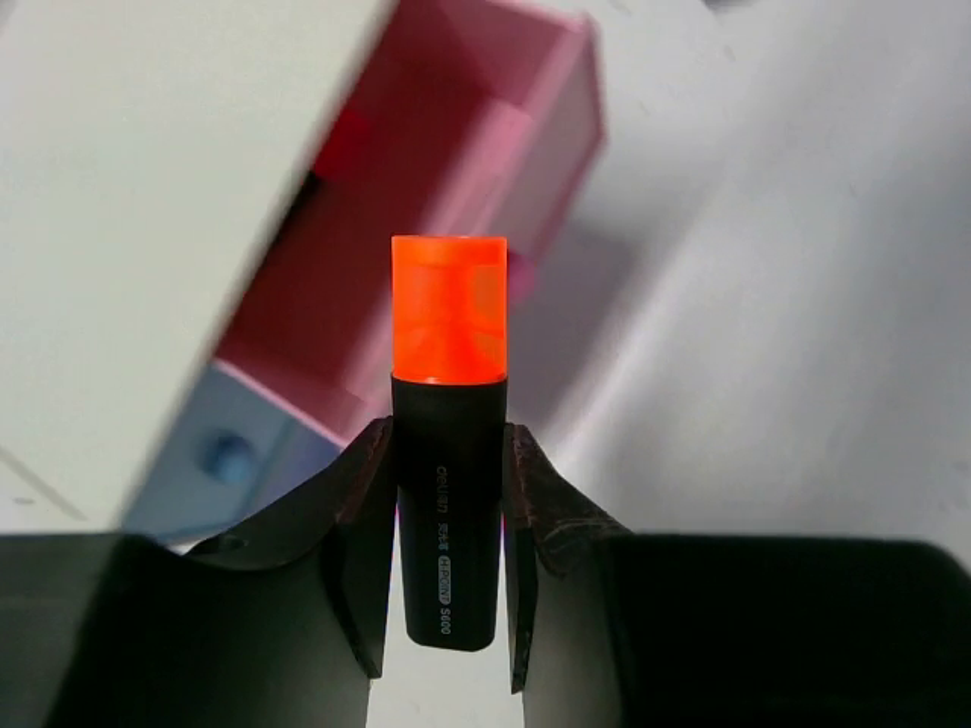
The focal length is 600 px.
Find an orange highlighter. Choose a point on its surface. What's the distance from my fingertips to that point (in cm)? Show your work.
Where the fingertips would meet: pixel (452, 436), depth ≈ 14.9 cm
Orange highlighter: pixel (446, 279), depth ≈ 12.8 cm
Ahead = object depth − fingertip depth = 12.8 − 14.9 = -2.1 cm
Right of the fingertips ≈ -0.1 cm
Down from the fingertips ≈ -3.6 cm
Distance = √(ahead² + right² + down²) = √((-2.1)² + (-0.1)² + (-3.6)²) = 4.2 cm
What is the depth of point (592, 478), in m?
0.310
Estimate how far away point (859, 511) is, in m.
0.275
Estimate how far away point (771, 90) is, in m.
0.308
